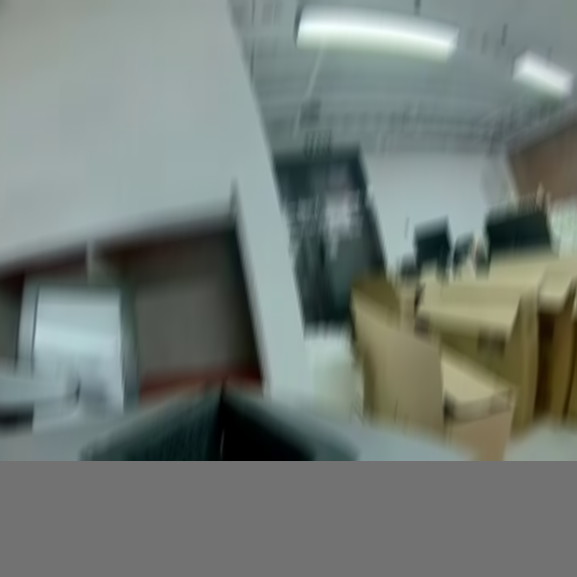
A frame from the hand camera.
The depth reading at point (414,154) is 3.74 m.
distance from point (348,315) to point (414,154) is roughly 2.53 m
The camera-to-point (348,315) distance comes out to 3.24 m.
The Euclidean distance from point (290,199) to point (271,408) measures 3.31 m.
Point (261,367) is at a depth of 0.34 m.
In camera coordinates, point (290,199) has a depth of 3.35 m.
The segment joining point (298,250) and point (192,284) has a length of 2.83 m.
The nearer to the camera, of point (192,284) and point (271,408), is point (271,408).
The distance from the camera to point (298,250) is 3.27 m.
